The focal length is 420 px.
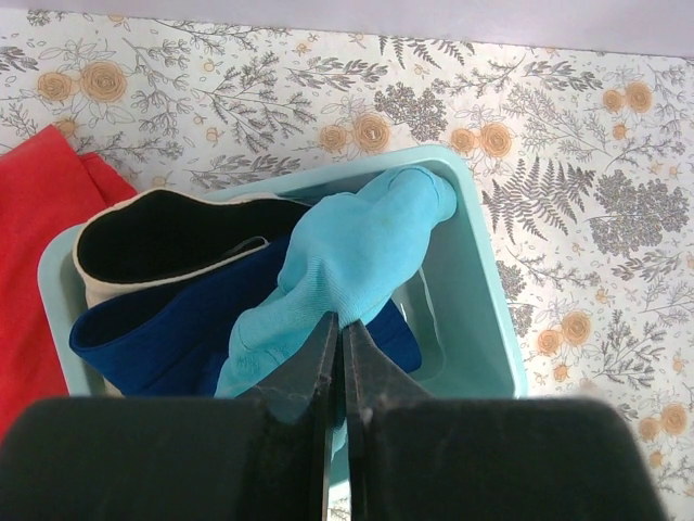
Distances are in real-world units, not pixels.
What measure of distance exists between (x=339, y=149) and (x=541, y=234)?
25.3 cm

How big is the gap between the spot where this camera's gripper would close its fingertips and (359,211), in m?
0.043

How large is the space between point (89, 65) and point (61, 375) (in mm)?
281

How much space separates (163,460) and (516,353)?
0.316 m

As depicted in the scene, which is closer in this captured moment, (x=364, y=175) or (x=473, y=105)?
(x=364, y=175)

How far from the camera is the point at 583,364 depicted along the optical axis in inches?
19.47

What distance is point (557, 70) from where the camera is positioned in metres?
0.502

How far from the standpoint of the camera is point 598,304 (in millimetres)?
502

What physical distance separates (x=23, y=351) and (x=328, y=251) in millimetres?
334

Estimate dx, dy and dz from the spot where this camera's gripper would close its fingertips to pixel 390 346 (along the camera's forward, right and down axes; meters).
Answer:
(0.217, 0.039, 0.051)

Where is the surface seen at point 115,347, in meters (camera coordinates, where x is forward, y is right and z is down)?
(0.208, -0.117, 0.041)

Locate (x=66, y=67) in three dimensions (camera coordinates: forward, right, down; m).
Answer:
(0.383, -0.261, -0.183)

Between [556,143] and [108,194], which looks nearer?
[108,194]

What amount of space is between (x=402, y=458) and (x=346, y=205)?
13.9 cm

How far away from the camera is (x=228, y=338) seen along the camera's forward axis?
0.289 metres

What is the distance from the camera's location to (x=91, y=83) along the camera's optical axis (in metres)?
0.387

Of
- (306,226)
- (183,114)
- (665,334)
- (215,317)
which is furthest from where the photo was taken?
(665,334)

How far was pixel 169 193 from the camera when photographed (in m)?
0.231

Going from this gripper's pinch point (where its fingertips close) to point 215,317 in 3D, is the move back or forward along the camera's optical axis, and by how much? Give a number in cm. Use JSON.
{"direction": "forward", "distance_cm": 11.6}

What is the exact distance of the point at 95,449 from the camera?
31mm

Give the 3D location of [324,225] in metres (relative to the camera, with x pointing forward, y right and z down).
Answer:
(0.156, -0.009, -0.015)

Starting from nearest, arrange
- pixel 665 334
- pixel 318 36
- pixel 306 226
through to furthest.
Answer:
pixel 306 226 → pixel 318 36 → pixel 665 334

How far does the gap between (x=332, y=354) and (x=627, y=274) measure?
537 millimetres

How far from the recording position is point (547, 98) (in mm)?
497

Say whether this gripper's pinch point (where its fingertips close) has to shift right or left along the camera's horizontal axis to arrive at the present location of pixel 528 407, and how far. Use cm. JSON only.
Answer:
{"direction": "right", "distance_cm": 1.8}

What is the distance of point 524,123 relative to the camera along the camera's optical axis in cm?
48.9

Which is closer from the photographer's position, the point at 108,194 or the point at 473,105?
the point at 108,194
